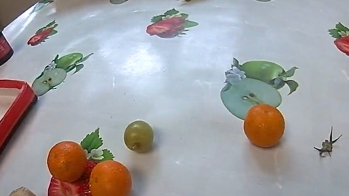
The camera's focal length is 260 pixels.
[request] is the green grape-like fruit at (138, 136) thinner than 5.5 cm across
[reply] yes
